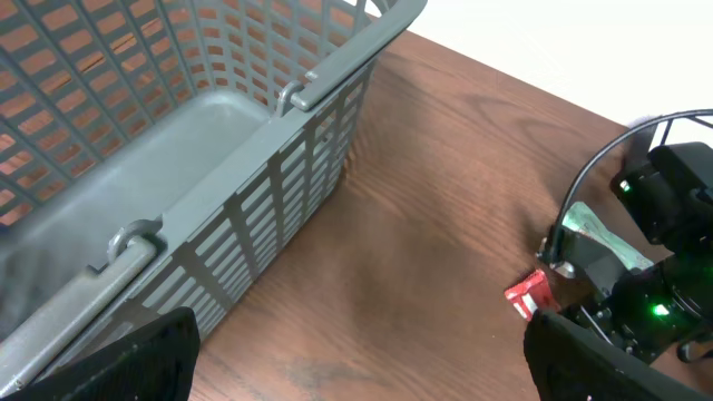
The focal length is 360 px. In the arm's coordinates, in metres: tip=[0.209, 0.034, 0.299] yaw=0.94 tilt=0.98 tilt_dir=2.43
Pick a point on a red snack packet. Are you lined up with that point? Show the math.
Red snack packet: pixel (528, 295)
Where the gripper would land if it went straight down: (318, 384)
Gap right in the image ≈ 0.241 m
Gap up in the image ≈ 0.097 m
Image right, in the arm's axes = (cos(yaw), sin(yaw)) = (cos(0.94), sin(0.94)) = (0.590, 0.808)
Image up, in the arm's axes = (-sin(yaw), cos(yaw)) = (-0.808, 0.590)
Move = gap right × image right + gap up × image up = 0.241 × (0.590, 0.808) + 0.097 × (-0.808, 0.590) = (0.064, 0.252) m
Target = tip + move = (0.209, 0.034) + (0.064, 0.252) = (0.273, 0.286) m
Length of the move = √(0.064² + 0.252²) = 0.260 m
Lined up (within 0.02 m)? 0.260 ≥ 0.02, so no
